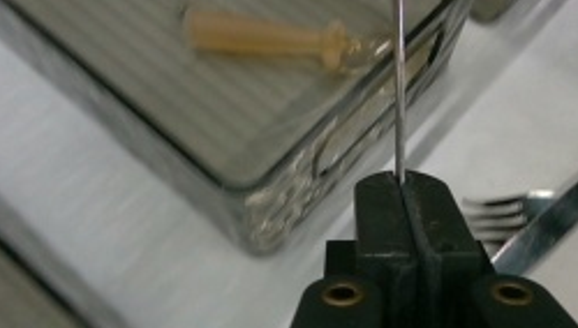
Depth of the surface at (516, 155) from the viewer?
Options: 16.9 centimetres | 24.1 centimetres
24.1 centimetres
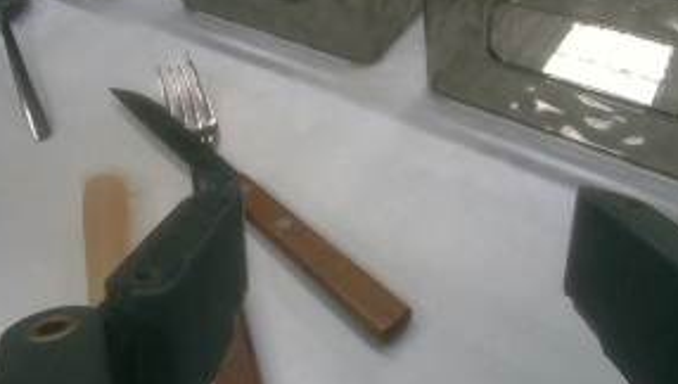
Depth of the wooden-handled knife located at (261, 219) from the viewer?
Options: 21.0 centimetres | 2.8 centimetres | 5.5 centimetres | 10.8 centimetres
21.0 centimetres
